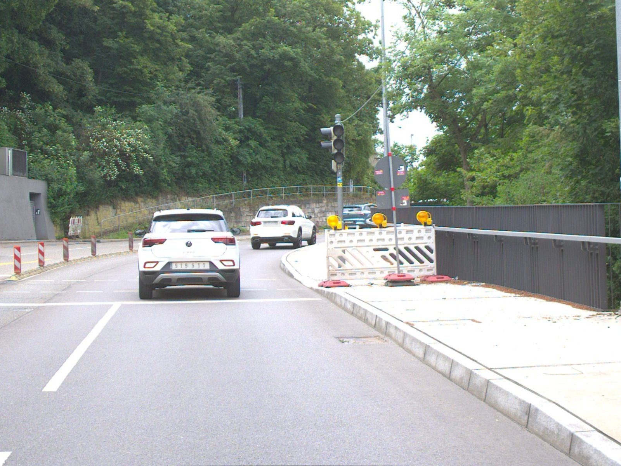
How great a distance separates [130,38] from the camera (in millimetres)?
76101

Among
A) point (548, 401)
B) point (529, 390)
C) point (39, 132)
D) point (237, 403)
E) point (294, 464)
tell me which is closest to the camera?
point (294, 464)

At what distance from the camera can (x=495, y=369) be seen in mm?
11226

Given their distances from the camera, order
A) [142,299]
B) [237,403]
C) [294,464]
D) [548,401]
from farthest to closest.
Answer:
[142,299], [237,403], [548,401], [294,464]

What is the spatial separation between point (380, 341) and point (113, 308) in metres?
7.03

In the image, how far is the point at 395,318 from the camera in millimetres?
16510

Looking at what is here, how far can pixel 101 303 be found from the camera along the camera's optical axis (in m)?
22.1

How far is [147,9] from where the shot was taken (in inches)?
2902

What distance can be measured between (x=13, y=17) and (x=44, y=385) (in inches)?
2370

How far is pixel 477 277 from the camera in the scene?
24167mm

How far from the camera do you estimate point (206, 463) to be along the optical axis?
814cm

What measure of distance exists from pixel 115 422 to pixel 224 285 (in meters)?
12.8

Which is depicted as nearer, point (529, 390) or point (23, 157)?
point (529, 390)

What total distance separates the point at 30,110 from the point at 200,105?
11.5 metres

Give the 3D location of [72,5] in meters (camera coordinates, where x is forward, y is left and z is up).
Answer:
(72.06, 12.96, 12.27)

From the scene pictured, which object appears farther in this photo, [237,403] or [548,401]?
[237,403]

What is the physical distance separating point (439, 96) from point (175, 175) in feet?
101

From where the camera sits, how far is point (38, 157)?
6231 centimetres

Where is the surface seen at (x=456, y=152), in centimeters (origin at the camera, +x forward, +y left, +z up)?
(4566, -500, 276)

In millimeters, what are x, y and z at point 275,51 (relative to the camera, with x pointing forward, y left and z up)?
(79481, 2106, 10810)

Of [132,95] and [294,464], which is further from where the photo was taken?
[132,95]

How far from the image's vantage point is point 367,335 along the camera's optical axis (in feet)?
52.4

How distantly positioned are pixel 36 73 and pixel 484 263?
52792 millimetres
